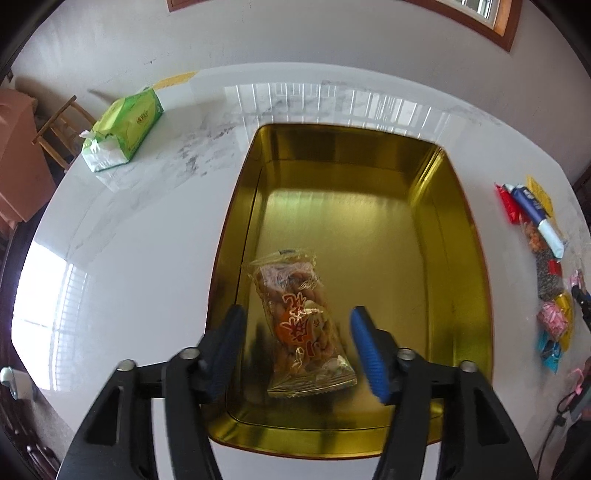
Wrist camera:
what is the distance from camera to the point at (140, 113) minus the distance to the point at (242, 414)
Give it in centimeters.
10.9

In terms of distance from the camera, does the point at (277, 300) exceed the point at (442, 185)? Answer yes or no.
no

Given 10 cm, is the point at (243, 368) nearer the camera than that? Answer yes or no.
no

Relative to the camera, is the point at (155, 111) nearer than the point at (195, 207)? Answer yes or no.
no

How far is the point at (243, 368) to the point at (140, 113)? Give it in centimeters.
36.0

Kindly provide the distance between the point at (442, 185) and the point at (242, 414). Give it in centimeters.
25.2

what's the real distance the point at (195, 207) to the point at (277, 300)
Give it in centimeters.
13.1

